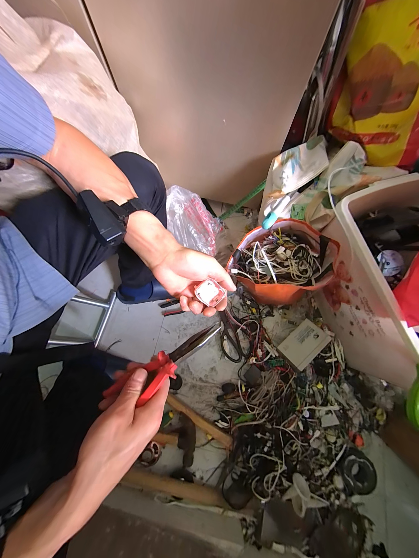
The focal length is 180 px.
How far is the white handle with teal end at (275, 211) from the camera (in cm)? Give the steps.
Opposite edges: (289, 195), (263, 228)
Real span ≈ 11.6 cm
Span in the image = √((289 - 263)² + (228 - 195)²) = 42 px
Distance from the camera = focal length × real span / span in the image = 180 × 11.6 / 42 = 49.7 cm
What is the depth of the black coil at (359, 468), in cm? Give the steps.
Opposite edges: (351, 446), (351, 496)
Real span ≈ 14.4 cm
Span in the image = 496 - 446 = 50 px
Distance from the camera = focal length × real span / span in the image = 180 × 14.4 / 50 = 51.8 cm
